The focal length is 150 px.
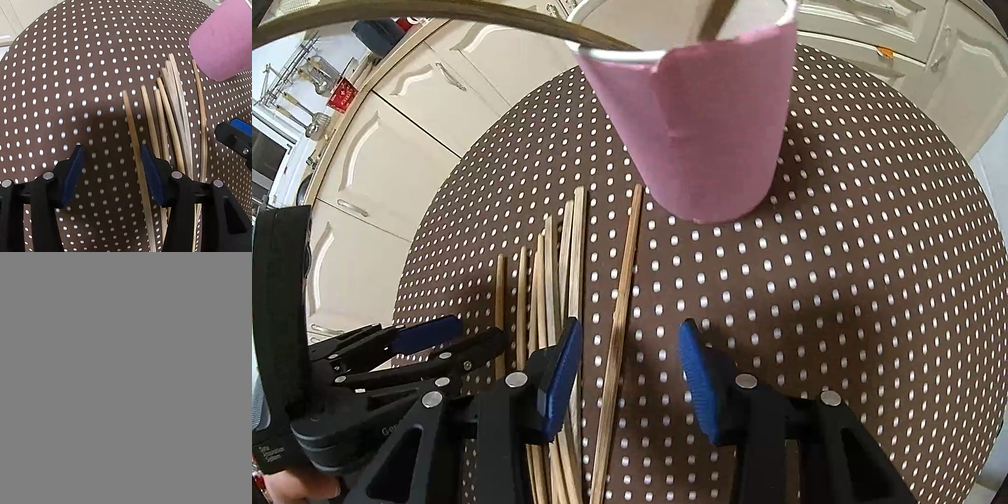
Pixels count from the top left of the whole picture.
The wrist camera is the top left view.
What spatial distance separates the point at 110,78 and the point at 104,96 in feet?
0.063

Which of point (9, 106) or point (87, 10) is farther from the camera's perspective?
point (87, 10)

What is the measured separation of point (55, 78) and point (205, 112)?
167 millimetres

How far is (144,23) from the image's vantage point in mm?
147

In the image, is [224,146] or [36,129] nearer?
[36,129]

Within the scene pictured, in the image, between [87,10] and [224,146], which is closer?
[87,10]

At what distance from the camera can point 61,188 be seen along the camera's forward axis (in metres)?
0.069

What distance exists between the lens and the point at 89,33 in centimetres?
13.0

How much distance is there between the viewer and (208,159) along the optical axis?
15.2cm

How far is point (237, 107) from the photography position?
0.173 meters

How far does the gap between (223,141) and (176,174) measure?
0.067 m

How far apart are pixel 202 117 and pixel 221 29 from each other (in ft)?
0.328

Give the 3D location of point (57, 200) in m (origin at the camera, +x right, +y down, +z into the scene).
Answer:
(-0.033, 0.039, 0.062)

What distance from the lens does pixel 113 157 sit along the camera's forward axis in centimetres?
12.8

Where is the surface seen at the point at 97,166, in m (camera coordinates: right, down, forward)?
(-0.025, 0.037, 0.126)

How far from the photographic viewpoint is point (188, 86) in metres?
0.152

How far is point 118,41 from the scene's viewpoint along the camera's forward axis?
138 millimetres
